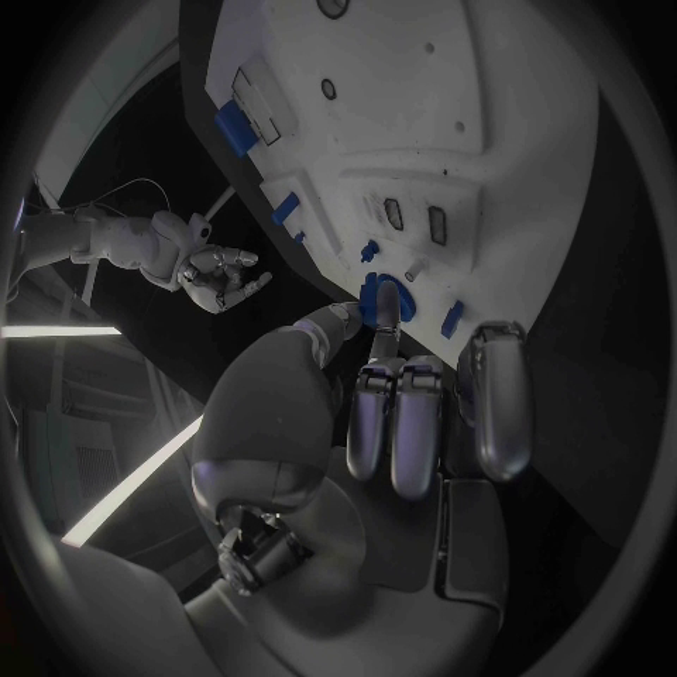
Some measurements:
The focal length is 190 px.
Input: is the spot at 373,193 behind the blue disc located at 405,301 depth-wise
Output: no
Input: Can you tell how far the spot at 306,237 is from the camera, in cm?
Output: Depth: 29.5 centimetres.
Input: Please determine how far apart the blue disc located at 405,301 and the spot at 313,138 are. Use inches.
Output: The distance is about 6.5 inches.
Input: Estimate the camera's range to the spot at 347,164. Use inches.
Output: 5.4 inches from the camera.
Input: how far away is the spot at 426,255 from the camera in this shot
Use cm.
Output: Approximately 14.7 centimetres.
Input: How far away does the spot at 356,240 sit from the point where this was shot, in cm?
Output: The depth is 22.0 centimetres.
